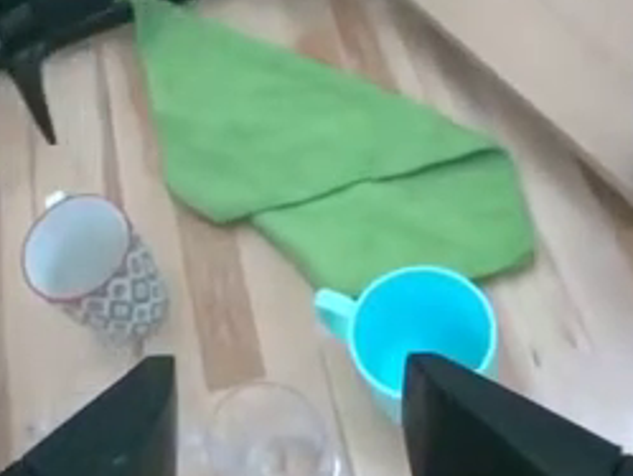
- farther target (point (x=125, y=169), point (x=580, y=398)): point (x=125, y=169)
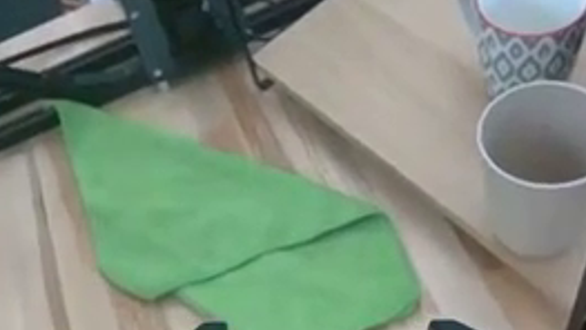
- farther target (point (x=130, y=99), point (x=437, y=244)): point (x=130, y=99)
